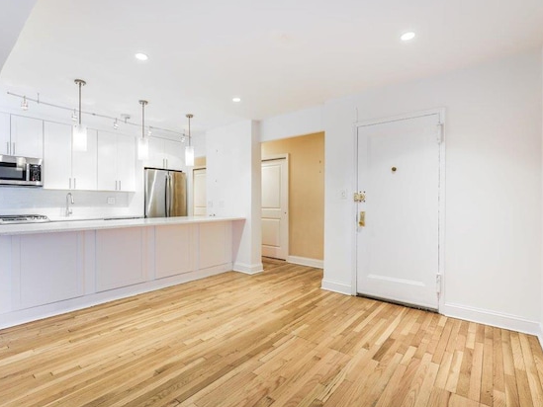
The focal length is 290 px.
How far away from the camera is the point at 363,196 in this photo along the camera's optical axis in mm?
3506

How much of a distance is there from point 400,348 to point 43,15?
353 centimetres

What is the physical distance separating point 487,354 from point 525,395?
18.9 inches

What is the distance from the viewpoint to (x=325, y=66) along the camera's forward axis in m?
2.82

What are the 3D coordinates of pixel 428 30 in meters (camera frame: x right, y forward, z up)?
(1.17, 2.26, 1.30)

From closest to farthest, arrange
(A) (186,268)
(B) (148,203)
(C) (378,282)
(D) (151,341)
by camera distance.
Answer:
1. (D) (151,341)
2. (C) (378,282)
3. (A) (186,268)
4. (B) (148,203)

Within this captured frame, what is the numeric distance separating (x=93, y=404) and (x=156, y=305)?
5.11 ft

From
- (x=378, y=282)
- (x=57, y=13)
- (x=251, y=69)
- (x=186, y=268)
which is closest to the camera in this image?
(x=57, y=13)

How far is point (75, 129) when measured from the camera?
2.79m

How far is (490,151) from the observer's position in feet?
9.11

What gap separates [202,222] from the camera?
409 cm

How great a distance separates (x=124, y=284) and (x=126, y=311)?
512 mm

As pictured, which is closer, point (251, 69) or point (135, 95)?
point (251, 69)

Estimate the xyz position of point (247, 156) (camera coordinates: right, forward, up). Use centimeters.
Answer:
(-39, 463, 74)

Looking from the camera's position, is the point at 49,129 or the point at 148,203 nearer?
the point at 49,129

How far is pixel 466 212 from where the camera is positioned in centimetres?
289

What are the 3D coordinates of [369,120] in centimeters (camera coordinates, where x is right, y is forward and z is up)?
(112, 345, 96)

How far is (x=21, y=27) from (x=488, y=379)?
3588 millimetres

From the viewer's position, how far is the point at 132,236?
3.41 metres

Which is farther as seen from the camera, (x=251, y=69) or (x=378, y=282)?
(x=378, y=282)

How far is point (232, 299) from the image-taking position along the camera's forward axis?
3344mm

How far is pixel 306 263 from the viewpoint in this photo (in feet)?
17.4

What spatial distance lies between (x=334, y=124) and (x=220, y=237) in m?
2.36
